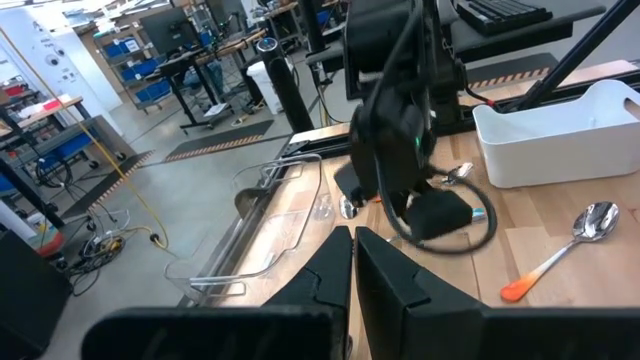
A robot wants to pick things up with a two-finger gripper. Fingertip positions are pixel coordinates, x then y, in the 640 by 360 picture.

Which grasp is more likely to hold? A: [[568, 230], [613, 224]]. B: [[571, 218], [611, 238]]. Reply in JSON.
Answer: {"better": "B", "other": "finger_hits_object"}

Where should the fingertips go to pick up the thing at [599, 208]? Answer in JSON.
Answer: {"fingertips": [[568, 215], [622, 236]]}

